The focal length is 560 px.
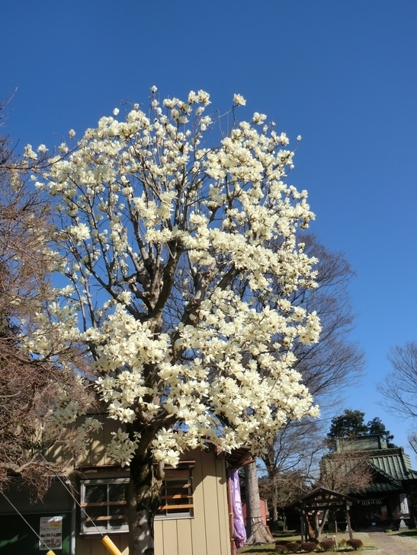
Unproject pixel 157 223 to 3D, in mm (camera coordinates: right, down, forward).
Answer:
(-834, -884, 9125)

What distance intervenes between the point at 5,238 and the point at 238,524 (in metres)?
9.39

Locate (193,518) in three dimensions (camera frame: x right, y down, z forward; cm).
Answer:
(-31, 495, 1145)

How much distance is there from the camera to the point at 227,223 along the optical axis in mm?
10031

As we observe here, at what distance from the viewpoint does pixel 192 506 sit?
37.8 feet

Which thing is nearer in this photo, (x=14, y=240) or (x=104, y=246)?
(x=14, y=240)

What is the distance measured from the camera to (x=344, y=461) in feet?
82.1

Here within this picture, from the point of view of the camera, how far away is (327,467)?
2445 cm

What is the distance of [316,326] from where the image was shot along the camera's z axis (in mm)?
9000

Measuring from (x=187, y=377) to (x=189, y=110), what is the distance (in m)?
4.86

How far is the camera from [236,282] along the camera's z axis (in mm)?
18406

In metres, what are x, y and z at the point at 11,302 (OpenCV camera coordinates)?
(-2.67, 0.34, 7.56)

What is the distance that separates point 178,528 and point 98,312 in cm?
484

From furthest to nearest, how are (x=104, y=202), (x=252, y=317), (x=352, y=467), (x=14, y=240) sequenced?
(x=352, y=467) > (x=104, y=202) > (x=252, y=317) > (x=14, y=240)

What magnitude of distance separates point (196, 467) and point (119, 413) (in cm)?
491

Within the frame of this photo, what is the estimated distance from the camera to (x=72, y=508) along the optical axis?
1111 cm

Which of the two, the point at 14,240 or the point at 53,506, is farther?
the point at 53,506

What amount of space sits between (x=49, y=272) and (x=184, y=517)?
584cm

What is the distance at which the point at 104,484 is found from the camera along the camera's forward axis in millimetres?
11414

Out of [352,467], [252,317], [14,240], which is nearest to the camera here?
[14,240]

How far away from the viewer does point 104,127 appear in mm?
9930

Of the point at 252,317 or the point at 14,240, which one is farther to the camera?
the point at 252,317

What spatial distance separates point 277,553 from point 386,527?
52.3 feet
